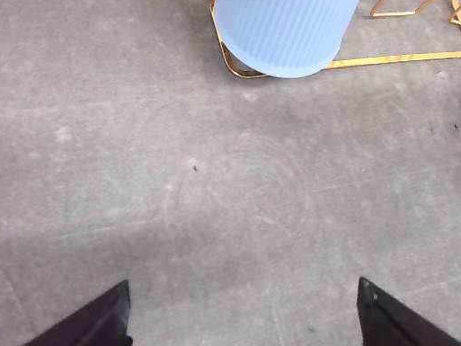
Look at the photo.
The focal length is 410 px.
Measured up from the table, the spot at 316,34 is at 7.1 cm.
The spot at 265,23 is 6.8 cm above the table.
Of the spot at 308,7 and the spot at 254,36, the spot at 308,7 is higher.
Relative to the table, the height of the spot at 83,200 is 0.0 cm.
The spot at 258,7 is 7.3 cm above the table.
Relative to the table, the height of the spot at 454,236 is 0.0 cm.
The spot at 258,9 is 7.2 cm above the table.
